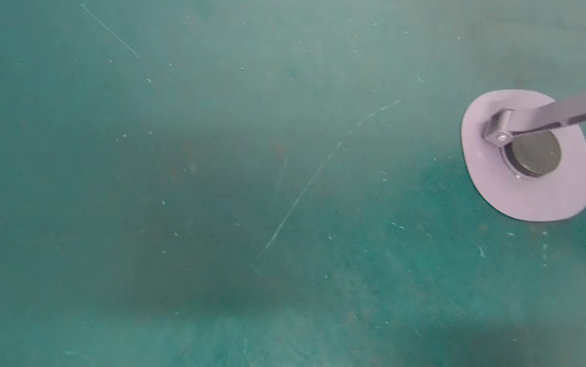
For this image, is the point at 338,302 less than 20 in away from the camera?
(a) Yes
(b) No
a

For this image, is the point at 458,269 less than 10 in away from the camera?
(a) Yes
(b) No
a

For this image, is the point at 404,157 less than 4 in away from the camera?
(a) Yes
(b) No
b

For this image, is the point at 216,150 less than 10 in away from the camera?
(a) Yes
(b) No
a

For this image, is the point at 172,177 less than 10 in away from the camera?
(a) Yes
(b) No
a

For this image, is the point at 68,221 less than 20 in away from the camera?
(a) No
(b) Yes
b

